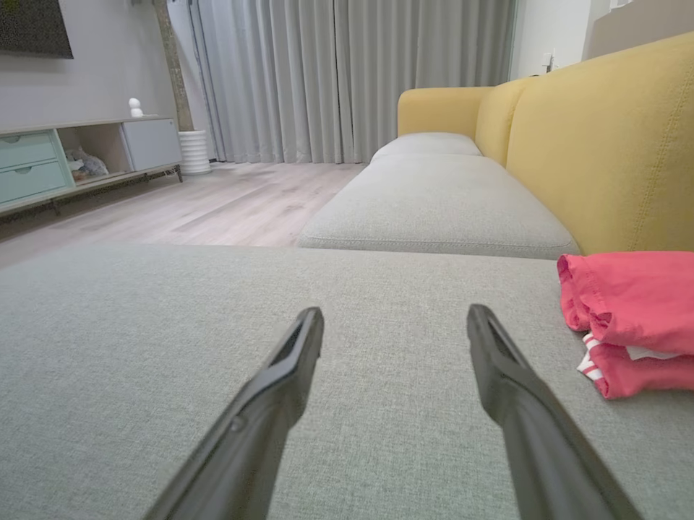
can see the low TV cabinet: yes
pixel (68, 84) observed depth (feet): 8.3
